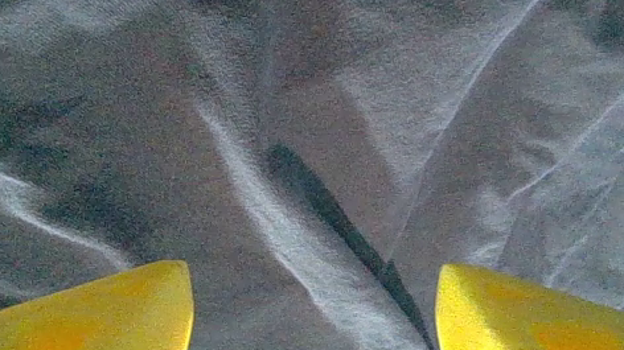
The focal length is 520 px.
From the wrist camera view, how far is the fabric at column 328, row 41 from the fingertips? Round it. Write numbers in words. four inches
